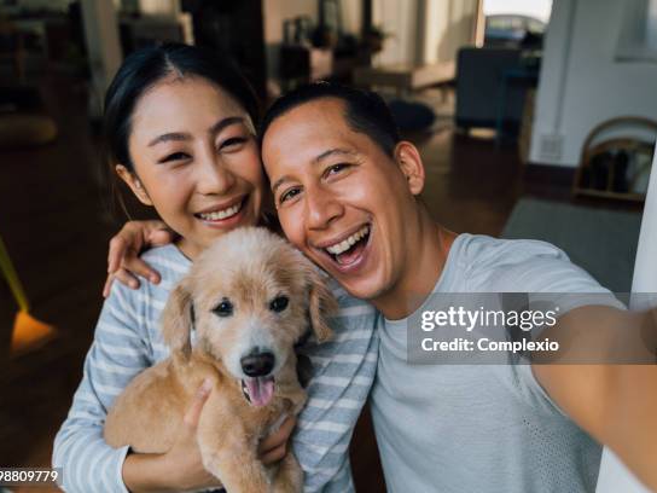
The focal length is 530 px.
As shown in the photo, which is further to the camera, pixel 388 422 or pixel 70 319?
pixel 70 319

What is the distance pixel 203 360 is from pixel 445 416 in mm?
384

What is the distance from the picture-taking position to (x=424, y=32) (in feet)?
40.1

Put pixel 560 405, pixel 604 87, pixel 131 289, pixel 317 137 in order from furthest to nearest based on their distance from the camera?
pixel 604 87 → pixel 131 289 → pixel 317 137 → pixel 560 405

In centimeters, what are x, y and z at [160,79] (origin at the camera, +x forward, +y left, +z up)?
(87, 28, 27)

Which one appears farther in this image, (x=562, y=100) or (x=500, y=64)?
(x=500, y=64)

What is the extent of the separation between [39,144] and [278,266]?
6.15 metres

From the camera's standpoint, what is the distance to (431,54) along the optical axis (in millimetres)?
12400

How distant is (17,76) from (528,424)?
1046cm

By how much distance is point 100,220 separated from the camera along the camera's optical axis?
3.91 m

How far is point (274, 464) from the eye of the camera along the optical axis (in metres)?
0.86

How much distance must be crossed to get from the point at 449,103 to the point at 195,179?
8.06 m

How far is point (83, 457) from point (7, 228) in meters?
3.51

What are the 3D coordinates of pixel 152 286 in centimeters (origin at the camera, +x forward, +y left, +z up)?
(95, 31, -7)

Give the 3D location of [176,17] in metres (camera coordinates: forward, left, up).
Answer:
(9.25, 2.64, 3.99)

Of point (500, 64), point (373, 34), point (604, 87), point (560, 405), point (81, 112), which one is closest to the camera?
point (560, 405)

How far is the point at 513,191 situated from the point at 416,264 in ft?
12.7

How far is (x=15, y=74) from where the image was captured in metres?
9.10

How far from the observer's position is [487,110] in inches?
239

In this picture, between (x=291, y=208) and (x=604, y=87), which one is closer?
(x=291, y=208)

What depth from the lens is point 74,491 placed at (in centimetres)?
89

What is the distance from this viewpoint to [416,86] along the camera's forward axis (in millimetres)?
7921

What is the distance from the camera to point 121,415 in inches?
35.0
